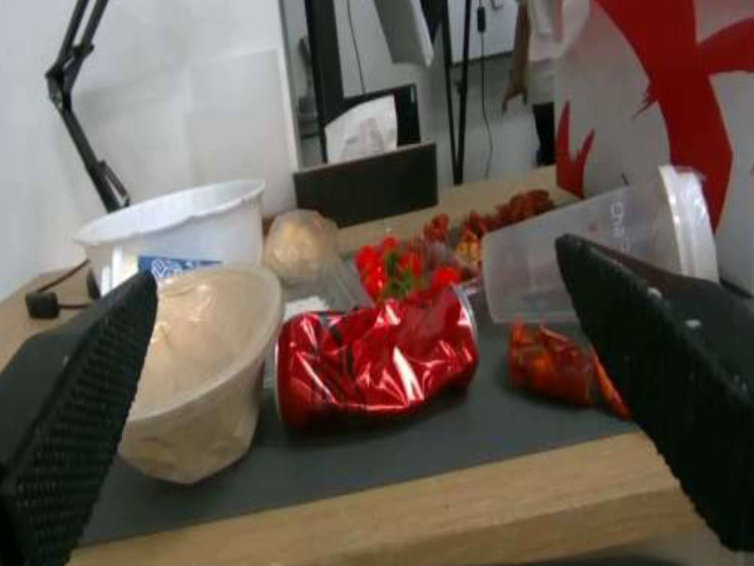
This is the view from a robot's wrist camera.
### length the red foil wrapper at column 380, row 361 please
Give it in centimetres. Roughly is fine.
I'd say 13 cm.

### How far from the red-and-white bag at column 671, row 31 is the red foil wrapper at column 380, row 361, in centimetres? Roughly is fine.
I get 31 cm.

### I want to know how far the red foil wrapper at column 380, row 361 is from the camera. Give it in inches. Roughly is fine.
12 in, roughly.

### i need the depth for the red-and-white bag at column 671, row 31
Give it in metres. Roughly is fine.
Around 0.38 m.

